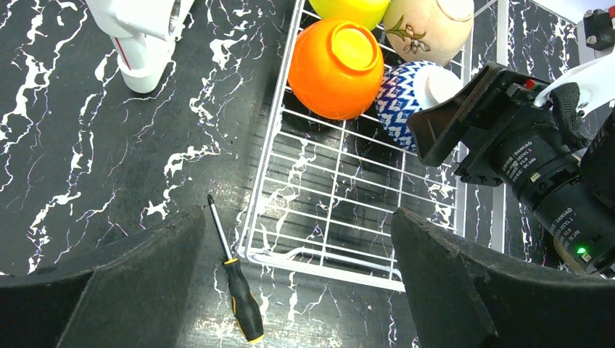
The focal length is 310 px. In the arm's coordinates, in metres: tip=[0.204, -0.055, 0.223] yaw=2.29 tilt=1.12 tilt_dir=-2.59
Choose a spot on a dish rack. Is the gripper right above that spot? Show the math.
Dish rack: pixel (338, 177)
Spot straight below the gripper: (254, 226)
Offset right in the image ≈ 0.124 m
Offset up in the image ≈ 0.071 m
Image right, in the arm's axes = (cos(yaw), sin(yaw)) = (cos(2.29), sin(2.29)) = (-0.659, 0.752)
Image up, in the arm's axes = (-sin(yaw), cos(yaw)) = (-0.752, -0.659)
Move = offset right × image right + offset up × image up = 0.124 × (-0.659, 0.752) + 0.071 × (-0.752, -0.659) = (-0.135, 0.046) m
Target = tip + move = (0.204, -0.055) + (-0.135, 0.046) = (0.069, -0.009) m
Distance to move = √((-0.135)² + 0.046²) = 0.143 m
Lined up (within 0.02 m)? 0.143 ≥ 0.02, so no
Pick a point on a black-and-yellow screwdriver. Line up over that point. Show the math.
Black-and-yellow screwdriver: pixel (246, 311)
Spot straight below the gripper: (254, 226)
Offset right in the image ≈ 0.012 m, after correcting for the viewing angle (in raw pixels, the point is left of the landing spot)
Offset up in the image ≈ -0.078 m
Image right, in the arm's axes = (cos(yaw), sin(yaw)) = (cos(2.29), sin(2.29)) = (-0.659, 0.752)
Image up, in the arm's axes = (-sin(yaw), cos(yaw)) = (-0.752, -0.659)
Move = offset right × image right + offset up × image up = 0.012 × (-0.659, 0.752) + (-0.078) × (-0.752, -0.659) = (0.051, 0.060) m
Target = tip + move = (0.204, -0.055) + (0.051, 0.060) = (0.255, 0.005) m
Distance to move = √(0.051² + 0.060²) = 0.079 m
Lined up to begin with (within 0.02 m)? 0.079 ≥ 0.02, so no
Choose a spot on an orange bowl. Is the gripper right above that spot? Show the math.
Orange bowl: pixel (336, 72)
Spot straight below the gripper: (254, 226)
Offset right in the image ≈ 0.078 m
Offset up in the image ≈ 0.155 m
Image right, in the arm's axes = (cos(yaw), sin(yaw)) = (cos(2.29), sin(2.29)) = (-0.659, 0.752)
Image up, in the arm's axes = (-sin(yaw), cos(yaw)) = (-0.752, -0.659)
Move = offset right × image right + offset up × image up = 0.078 × (-0.659, 0.752) + 0.155 × (-0.752, -0.659) = (-0.168, -0.043) m
Target = tip + move = (0.204, -0.055) + (-0.168, -0.043) = (0.036, -0.098) m
Distance to move = √((-0.168)² + (-0.043)²) = 0.173 m
Lined up (within 0.02 m)? 0.173 ≥ 0.02, so no
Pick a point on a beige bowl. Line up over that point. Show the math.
Beige bowl: pixel (428, 25)
Spot straight below the gripper: (254, 226)
Offset right in the image ≈ 0.199 m
Offset up in the image ≈ 0.239 m
Image right, in the arm's axes = (cos(yaw), sin(yaw)) = (cos(2.29), sin(2.29)) = (-0.659, 0.752)
Image up, in the arm's axes = (-sin(yaw), cos(yaw)) = (-0.752, -0.659)
Move = offset right × image right + offset up × image up = 0.199 × (-0.659, 0.752) + 0.239 × (-0.752, -0.659) = (-0.311, -0.008) m
Target = tip + move = (0.204, -0.055) + (-0.311, -0.008) = (-0.107, -0.063) m
Distance to move = √((-0.311)² + (-0.008)²) = 0.311 m
Lined up to begin with (within 0.02 m)? 0.311 ≥ 0.02, so no
